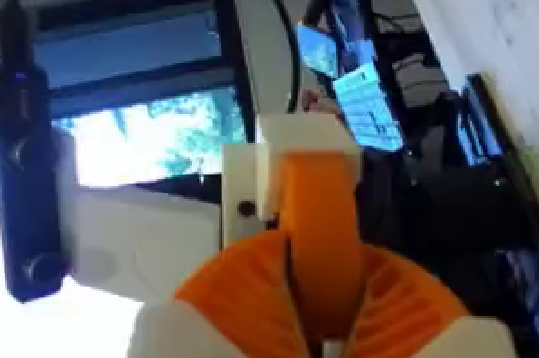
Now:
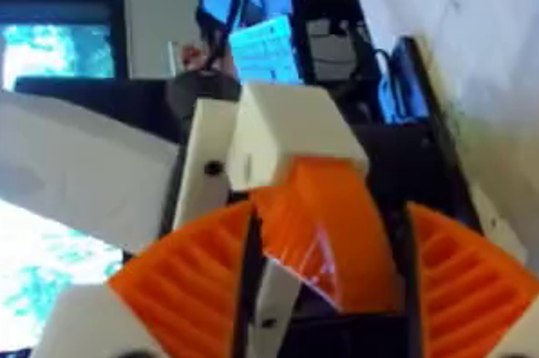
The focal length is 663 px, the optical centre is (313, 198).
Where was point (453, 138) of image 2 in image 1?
[527, 173]
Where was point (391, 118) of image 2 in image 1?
[472, 160]
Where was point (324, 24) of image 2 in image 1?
[412, 63]
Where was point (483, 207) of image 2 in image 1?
out of view
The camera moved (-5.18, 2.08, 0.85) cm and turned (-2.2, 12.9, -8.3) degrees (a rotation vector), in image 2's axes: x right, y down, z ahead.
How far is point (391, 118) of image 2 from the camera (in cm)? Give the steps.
Same point in image 1: (472, 160)
Lens distortion: small
Without the rotation = (472, 160) rotated by (2.2, -12.9, 8.3) degrees = (326, 148)
Parallax in x = 326 - 391 = -65 px
Pixels from centre = 326 - 313 = 13 px
Depth = (focal length * move right - pixels from centre * move ahead) / parallax = (663 * (-5.18) - 13 * 0.85) / (-65) = (-3434.34 - 11.05) / (-65) = -3445.39 / (-65) = 53.0 cm
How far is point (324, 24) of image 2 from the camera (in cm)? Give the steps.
Same point in image 1: (412, 63)
Lens distortion: small
Without the rotation = (412, 63) rotated by (2.2, -12.9, 8.3) degrees = (283, 43)
Parallax in x = 283 - 324 = -41 px
Pixels from centre = 283 - 313 = -30 px
Depth = (focal length * move right - pixels from centre * move ahead) / parallax = (663 * (-5.18) - (-30) * 0.85) / (-41) = (-3434.34 - (-25.5)) / (-41) = -3408.84 / (-41) = 83.1 cm
